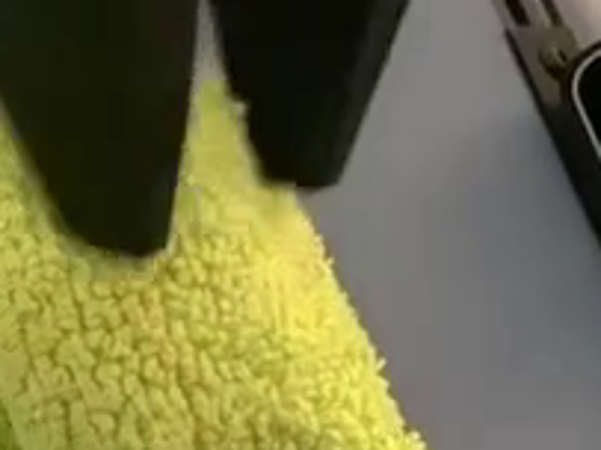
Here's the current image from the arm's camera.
| the surface at (487, 291) vs the surface at (217, 256) closest | the surface at (217, 256) |
| 3D distance between the surface at (143, 84) and the surface at (324, 31) | 2 cm |
| the surface at (504, 190) camera range | 20 cm |
| the surface at (324, 31) distance from lens | 9 cm |
| the surface at (599, 401) depth | 19 cm |
| depth reading for the surface at (143, 84) | 8 cm |
| camera range to the surface at (451, 152) | 20 cm |
